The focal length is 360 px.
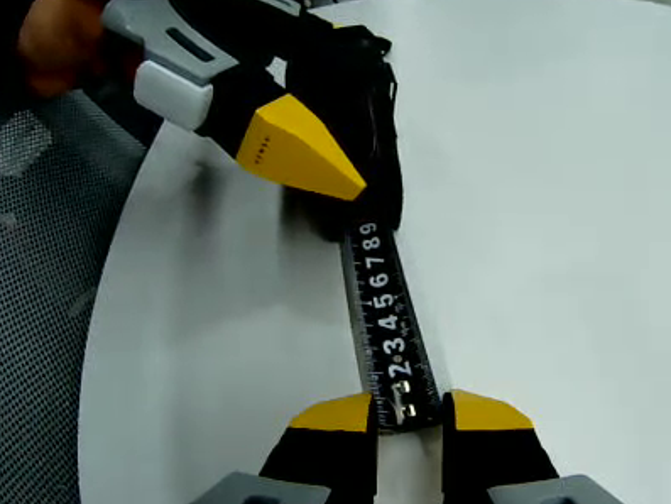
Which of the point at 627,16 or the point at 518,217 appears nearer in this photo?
the point at 518,217

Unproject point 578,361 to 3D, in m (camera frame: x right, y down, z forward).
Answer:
(0.092, 0.046, 0.112)

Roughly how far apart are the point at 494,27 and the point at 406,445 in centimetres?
37.0

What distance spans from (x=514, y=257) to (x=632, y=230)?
67 millimetres

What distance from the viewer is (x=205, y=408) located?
144 mm

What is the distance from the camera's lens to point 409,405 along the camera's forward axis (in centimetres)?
10.9

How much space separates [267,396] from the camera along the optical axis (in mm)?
141

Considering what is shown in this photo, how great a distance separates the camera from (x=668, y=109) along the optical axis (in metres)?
0.166

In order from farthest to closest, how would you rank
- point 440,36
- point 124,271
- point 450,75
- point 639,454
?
point 440,36 > point 450,75 > point 124,271 > point 639,454

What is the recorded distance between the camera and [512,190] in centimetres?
16.4

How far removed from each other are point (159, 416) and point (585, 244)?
218 millimetres

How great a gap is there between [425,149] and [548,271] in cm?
10.3

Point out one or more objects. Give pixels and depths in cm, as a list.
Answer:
- blade (382,318): 12.6 cm
- case (359,109): 14.5 cm

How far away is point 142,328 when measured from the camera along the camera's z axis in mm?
176

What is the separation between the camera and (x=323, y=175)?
5.50 inches

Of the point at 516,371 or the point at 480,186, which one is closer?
the point at 516,371

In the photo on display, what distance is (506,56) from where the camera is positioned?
0.248 meters

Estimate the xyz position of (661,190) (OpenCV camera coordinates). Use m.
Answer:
(0.178, -0.030, 0.135)
